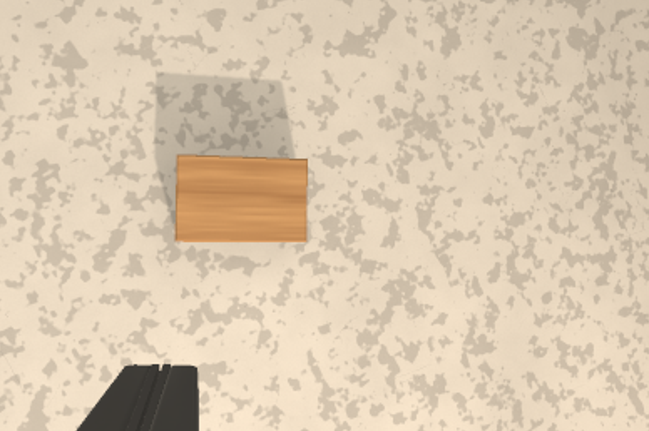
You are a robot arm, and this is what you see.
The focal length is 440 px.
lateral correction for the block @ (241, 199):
Right.
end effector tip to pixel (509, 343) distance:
0.21m.
